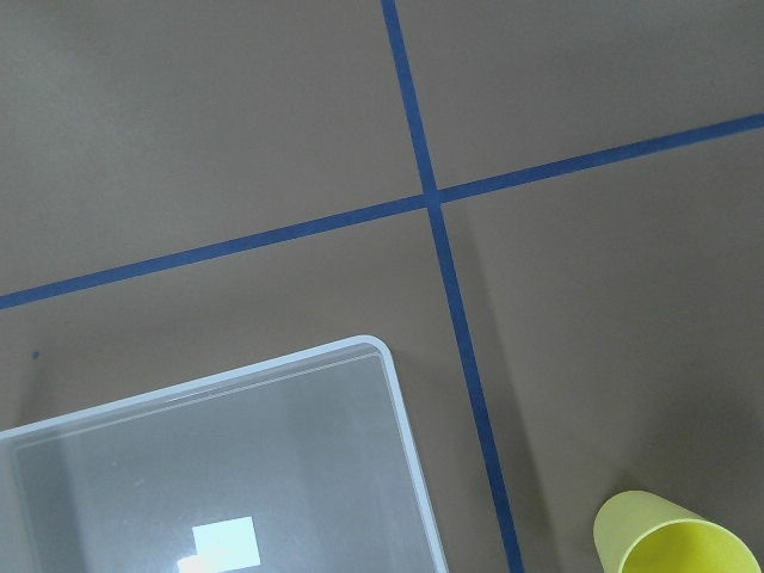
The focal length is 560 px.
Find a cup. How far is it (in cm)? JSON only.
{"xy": [659, 542], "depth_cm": 36.7}
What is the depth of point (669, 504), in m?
0.341
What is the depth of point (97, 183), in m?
0.421
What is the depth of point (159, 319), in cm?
41.2
